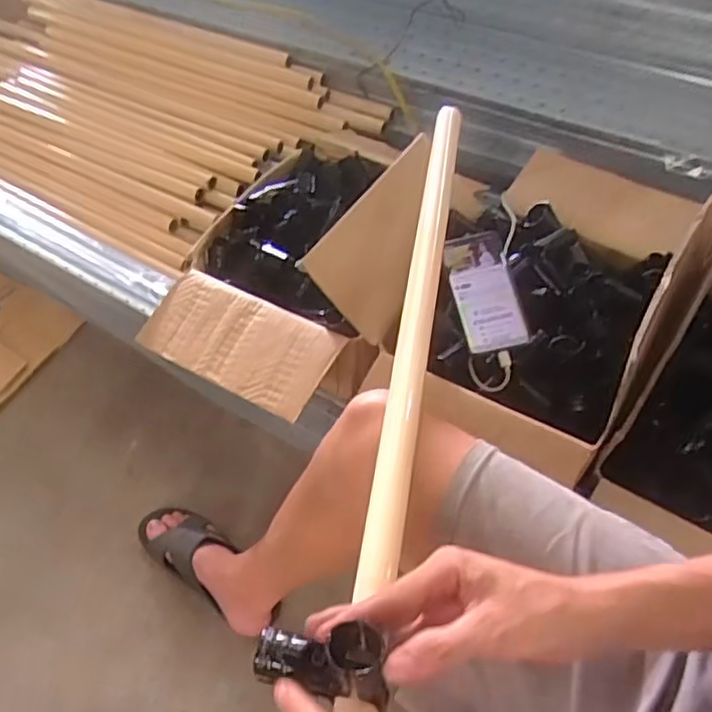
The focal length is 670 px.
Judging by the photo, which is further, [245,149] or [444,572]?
[245,149]

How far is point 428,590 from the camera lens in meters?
0.394

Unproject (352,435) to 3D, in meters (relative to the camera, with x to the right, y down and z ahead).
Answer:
(-0.005, 0.069, 0.571)

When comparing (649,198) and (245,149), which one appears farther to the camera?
(245,149)

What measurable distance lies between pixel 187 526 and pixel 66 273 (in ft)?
1.580

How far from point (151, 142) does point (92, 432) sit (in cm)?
55.1

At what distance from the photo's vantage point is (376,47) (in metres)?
1.300

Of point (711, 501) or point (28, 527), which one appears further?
point (28, 527)

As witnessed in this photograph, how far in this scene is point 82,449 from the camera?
1080 mm

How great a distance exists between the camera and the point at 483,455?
0.542 m

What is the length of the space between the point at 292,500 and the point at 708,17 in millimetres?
1023

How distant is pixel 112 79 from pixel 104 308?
0.544 meters

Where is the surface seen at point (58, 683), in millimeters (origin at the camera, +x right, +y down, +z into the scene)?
(-406, 447, 828)

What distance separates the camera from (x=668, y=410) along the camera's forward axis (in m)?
0.883

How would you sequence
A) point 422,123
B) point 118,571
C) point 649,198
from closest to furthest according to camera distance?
point 118,571 < point 649,198 < point 422,123

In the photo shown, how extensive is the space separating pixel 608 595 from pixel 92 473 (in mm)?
889

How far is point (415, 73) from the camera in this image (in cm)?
127.2

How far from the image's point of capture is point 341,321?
858 millimetres

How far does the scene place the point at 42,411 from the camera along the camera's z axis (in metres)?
1.106

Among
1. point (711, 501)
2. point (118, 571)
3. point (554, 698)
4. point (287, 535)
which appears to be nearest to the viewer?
point (554, 698)

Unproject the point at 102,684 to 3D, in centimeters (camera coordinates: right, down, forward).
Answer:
(-34.2, 44.3, 82.6)

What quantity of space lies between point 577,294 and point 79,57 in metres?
1.136

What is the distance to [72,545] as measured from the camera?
971 mm
